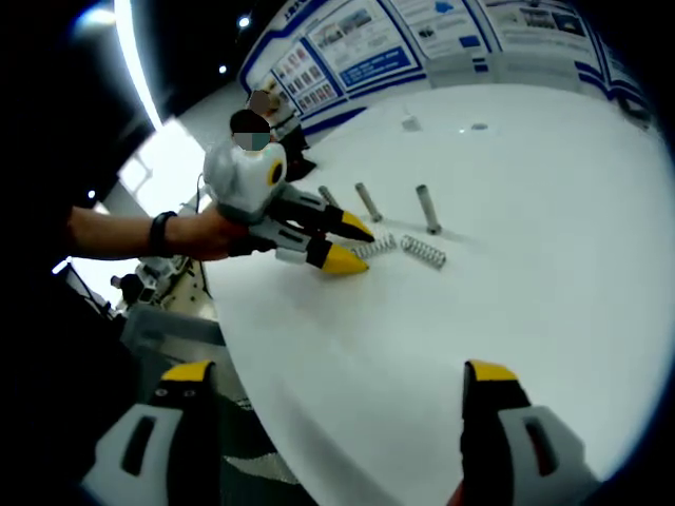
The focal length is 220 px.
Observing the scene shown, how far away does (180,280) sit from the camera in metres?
3.30

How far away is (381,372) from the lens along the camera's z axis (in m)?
0.16

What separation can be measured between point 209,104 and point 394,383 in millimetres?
5037

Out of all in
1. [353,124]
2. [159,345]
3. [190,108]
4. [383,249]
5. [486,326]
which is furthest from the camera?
[190,108]

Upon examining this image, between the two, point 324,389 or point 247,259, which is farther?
point 247,259

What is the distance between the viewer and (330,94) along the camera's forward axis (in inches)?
94.70

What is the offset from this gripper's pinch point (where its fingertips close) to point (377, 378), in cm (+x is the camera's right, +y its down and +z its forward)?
(2.4, 3.2, 3.1)

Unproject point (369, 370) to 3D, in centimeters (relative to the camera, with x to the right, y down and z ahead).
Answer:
(2.3, 9.0, 16.4)

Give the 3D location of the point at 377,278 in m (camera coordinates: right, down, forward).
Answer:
(0.037, 0.018, 0.225)

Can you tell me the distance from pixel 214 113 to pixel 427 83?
391.7 cm

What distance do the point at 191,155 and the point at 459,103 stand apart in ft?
14.66

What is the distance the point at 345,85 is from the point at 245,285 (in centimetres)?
288.7

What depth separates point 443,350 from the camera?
0.476ft

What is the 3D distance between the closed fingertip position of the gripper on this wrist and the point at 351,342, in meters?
0.07

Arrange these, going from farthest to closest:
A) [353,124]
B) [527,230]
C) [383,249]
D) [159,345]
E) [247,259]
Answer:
[159,345] → [353,124] → [247,259] → [383,249] → [527,230]

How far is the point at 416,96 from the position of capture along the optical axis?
2.414 feet

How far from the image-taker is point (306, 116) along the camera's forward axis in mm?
3114

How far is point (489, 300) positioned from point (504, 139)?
31.7 centimetres

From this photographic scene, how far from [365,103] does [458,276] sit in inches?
113.30

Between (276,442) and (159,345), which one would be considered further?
(159,345)

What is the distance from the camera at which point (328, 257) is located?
0.22 m

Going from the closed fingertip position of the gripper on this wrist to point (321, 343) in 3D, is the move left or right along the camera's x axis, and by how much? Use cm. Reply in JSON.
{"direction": "left", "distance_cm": 2.4}

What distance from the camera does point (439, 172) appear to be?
29.1 centimetres

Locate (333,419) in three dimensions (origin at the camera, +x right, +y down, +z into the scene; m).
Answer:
(-0.006, 0.129, 0.148)

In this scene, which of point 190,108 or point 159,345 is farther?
point 190,108

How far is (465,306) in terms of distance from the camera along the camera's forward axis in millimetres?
158

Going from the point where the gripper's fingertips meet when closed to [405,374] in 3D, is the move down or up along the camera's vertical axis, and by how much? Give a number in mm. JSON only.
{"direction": "down", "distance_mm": 25}
